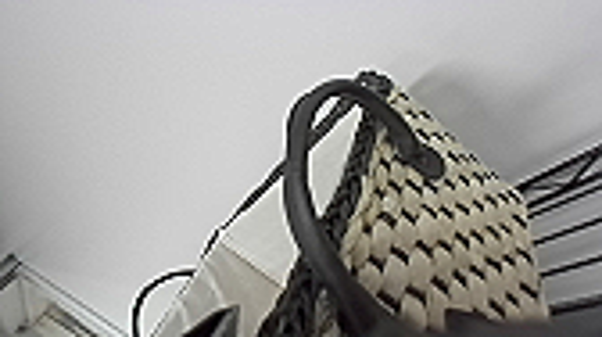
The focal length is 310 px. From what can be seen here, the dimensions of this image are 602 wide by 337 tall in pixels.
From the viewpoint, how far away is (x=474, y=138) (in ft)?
1.017
